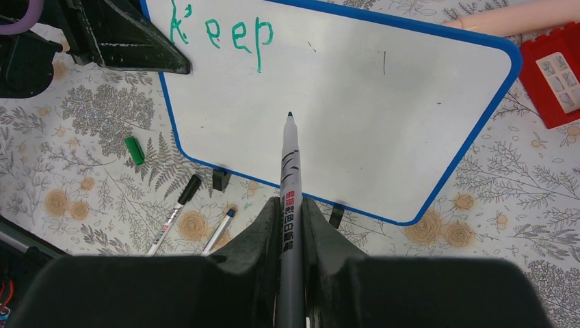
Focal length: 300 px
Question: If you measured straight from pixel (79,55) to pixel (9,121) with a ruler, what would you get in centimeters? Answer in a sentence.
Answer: As the crow flies, pixel (79,55) to pixel (9,121) is 31.1cm.

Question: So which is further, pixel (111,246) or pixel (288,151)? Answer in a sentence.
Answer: Depth comparison of pixel (111,246) and pixel (288,151): the farther is pixel (111,246).

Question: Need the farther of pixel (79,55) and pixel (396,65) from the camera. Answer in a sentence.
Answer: Measured from the camera, the farther of pixel (79,55) and pixel (396,65) is pixel (79,55).

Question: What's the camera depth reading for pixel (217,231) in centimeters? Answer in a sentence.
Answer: The camera's distance to pixel (217,231) comes out to 38.1cm.

